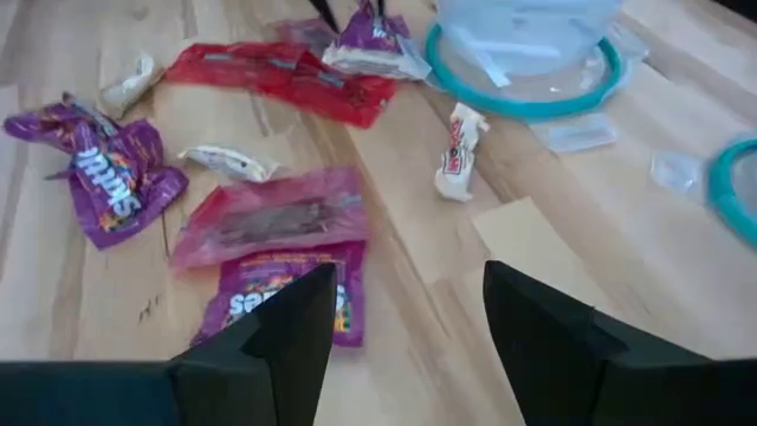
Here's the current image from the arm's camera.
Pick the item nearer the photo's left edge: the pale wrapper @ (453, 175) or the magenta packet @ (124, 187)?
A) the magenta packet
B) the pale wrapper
A) the magenta packet
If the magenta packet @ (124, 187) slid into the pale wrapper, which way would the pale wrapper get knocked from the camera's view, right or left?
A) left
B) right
B) right
